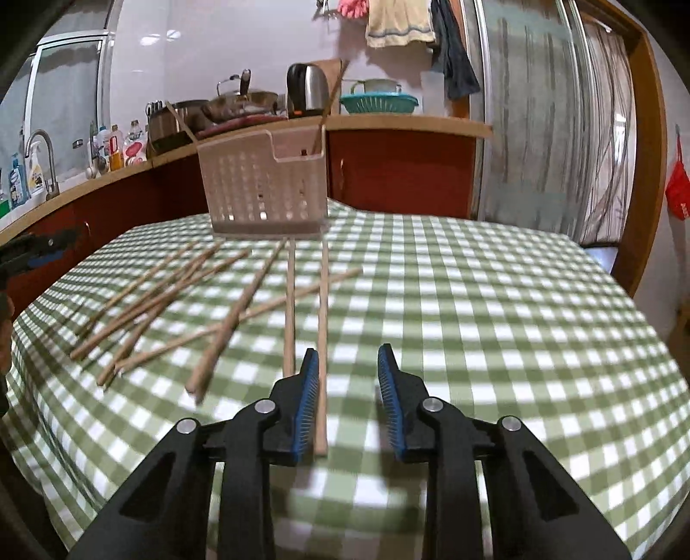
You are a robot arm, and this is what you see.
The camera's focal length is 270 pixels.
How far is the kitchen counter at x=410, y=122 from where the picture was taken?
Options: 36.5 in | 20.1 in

20.1 in

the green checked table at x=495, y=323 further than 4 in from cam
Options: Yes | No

Yes

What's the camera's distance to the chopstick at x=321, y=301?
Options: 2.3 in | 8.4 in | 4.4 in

8.4 in

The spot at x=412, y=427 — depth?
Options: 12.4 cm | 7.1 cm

7.1 cm

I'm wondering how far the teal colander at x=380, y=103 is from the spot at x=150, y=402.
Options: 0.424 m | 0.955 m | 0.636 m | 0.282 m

0.955 m

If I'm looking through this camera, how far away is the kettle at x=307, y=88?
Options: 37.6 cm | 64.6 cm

64.6 cm

